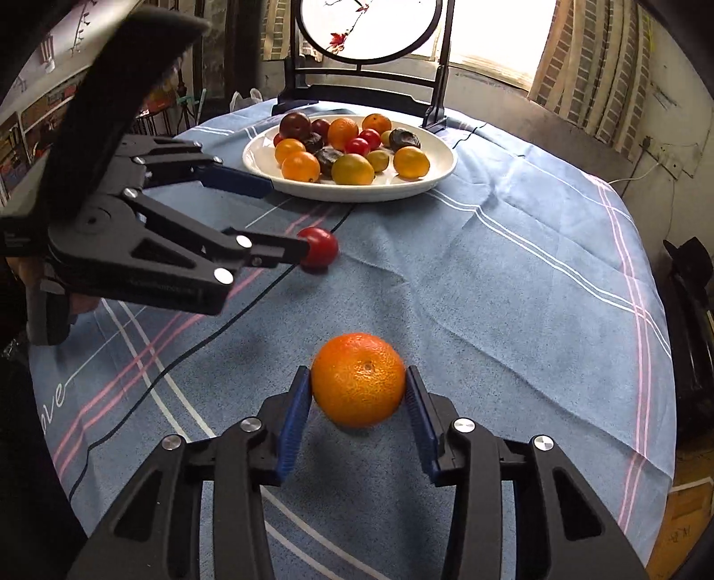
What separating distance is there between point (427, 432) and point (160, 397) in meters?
0.148

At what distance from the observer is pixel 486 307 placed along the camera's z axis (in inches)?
7.31

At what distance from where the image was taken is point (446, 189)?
0.948ft

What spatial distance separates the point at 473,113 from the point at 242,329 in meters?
1.188

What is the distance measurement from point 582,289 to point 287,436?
10.95 inches

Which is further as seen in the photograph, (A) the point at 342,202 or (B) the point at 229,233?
(A) the point at 342,202

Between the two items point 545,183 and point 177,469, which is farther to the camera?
point 545,183

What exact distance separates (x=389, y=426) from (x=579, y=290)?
22.3 cm

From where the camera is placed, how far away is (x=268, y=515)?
0.324ft

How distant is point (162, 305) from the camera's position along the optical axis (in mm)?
86

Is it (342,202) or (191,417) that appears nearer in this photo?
(191,417)

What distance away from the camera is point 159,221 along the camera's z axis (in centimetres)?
9.2

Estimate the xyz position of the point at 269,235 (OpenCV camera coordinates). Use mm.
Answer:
(-45, -34, 130)

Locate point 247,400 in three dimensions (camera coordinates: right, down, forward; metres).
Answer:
(-0.061, 0.053, 0.135)

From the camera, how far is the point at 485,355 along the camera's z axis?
160mm

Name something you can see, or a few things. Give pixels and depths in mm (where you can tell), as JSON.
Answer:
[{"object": "loose orange", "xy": [358, 379], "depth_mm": 106}, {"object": "white plate", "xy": [428, 178]}, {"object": "black stand", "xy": [370, 31]}, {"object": "loose red tomato", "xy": [319, 253], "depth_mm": 184}]

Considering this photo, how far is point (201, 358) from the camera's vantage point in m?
0.147

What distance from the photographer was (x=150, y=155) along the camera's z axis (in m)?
0.108
